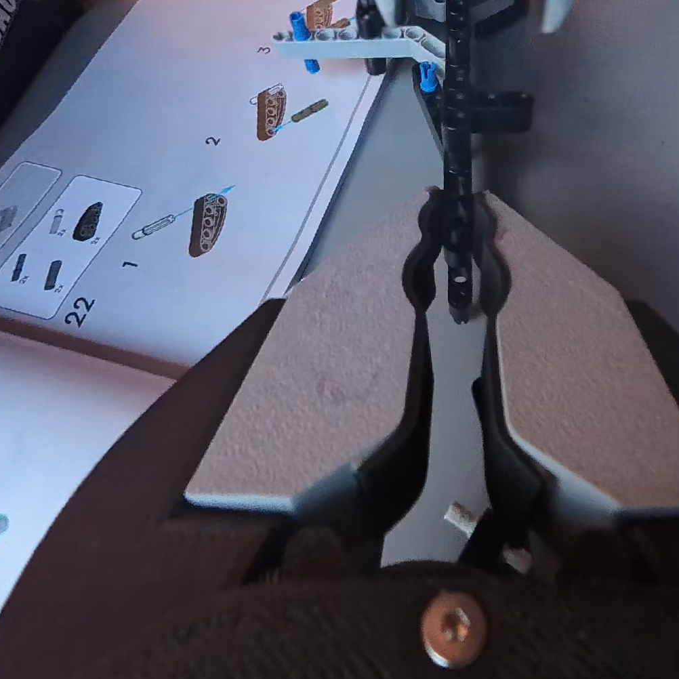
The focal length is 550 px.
I'd like the distance from the camera to the point at x=106, y=10. Reply in plain English. Answer: About 25.9 centimetres.
Which is the far one, the open instruction booklet @ x=127, y=161 or the point at x=57, y=412? Reply in plain English. Answer: The more distant is the open instruction booklet @ x=127, y=161.
Say how far the point at x=57, y=412 is from the point at x=648, y=30. Reply in plain English. Answer: 24.8 centimetres or so.
